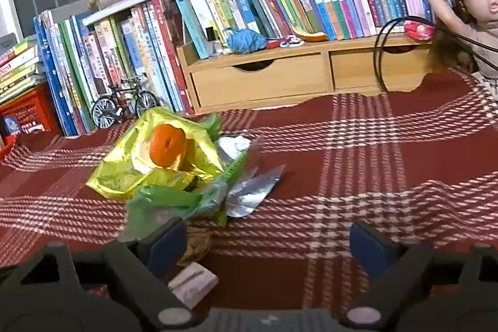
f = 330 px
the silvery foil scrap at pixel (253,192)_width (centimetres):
2.5
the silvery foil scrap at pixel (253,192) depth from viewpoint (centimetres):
30.0
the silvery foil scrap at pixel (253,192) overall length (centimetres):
6.3
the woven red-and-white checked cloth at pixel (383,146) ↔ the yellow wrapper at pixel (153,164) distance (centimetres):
24.5
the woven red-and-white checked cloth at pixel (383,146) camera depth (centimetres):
34.3
